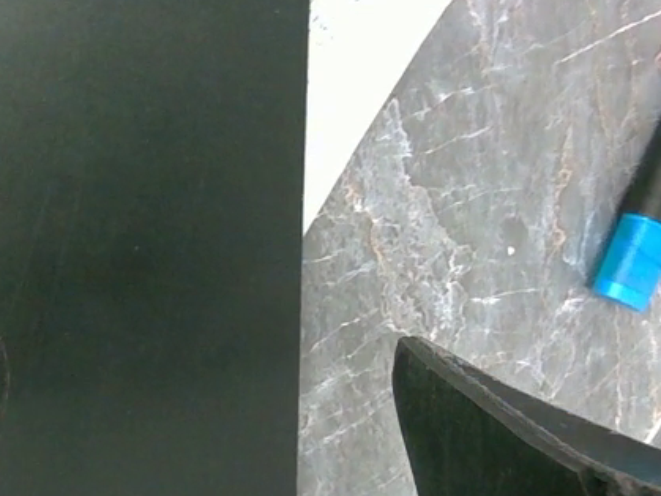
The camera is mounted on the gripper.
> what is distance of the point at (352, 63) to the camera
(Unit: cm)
about 21.6 cm
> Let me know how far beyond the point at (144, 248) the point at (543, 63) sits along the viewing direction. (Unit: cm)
about 6.2 cm
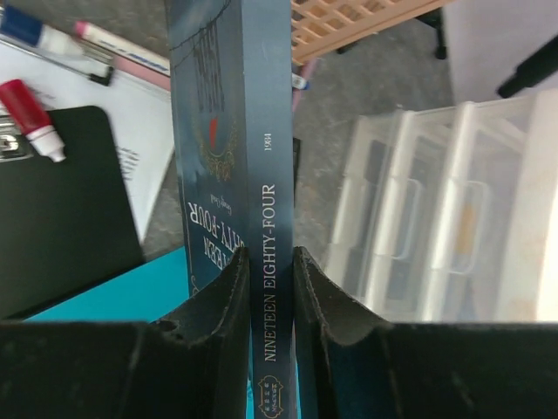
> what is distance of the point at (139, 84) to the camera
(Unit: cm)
about 31.2 cm
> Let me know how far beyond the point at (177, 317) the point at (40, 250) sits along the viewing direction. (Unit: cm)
about 20.3 cm
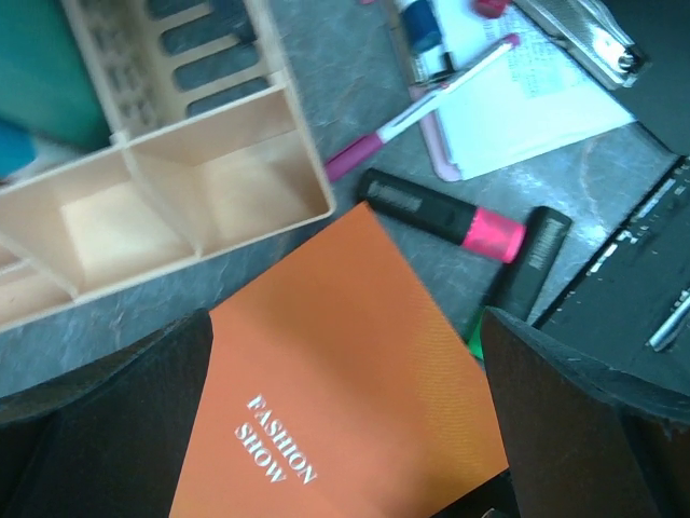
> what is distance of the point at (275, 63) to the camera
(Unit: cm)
about 21.6 cm
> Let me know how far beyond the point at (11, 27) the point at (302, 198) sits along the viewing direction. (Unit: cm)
about 13.7 cm
